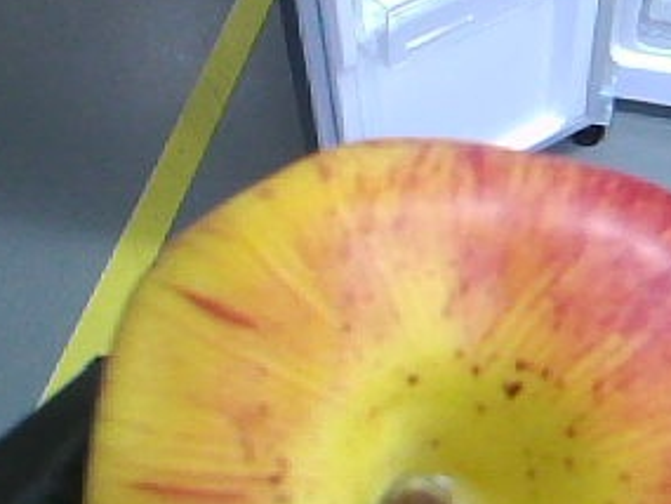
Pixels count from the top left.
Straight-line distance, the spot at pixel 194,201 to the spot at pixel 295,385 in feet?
4.6
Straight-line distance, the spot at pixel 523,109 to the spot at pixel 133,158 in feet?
1.7
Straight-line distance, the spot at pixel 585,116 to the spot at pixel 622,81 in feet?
0.3
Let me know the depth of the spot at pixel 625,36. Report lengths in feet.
4.6
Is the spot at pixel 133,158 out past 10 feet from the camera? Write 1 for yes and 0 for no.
0
